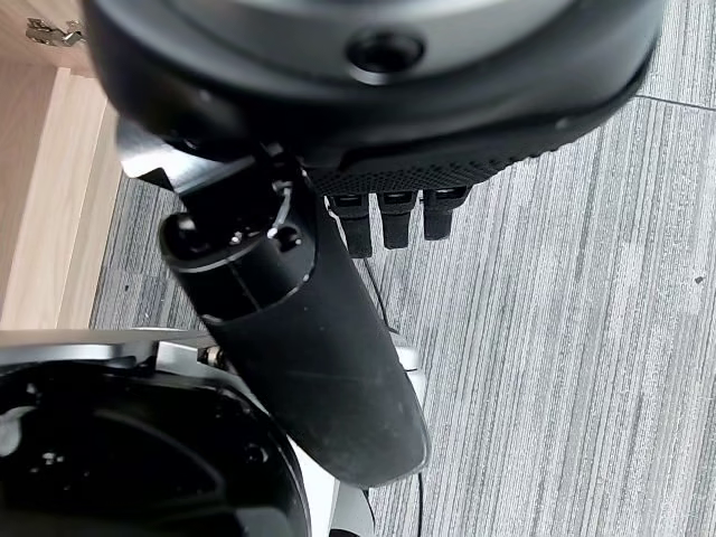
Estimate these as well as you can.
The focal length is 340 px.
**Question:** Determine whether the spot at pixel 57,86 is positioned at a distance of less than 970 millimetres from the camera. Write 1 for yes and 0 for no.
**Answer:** 1

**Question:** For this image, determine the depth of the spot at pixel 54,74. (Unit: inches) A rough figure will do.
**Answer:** About 22 inches

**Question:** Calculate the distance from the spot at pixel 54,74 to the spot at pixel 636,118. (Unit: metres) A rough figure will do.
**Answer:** About 0.98 metres

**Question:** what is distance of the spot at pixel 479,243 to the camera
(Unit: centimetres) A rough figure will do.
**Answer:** About 59 centimetres

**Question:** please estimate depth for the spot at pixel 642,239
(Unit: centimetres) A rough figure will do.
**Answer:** About 57 centimetres

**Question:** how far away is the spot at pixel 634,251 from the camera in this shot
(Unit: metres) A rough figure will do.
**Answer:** About 0.57 metres

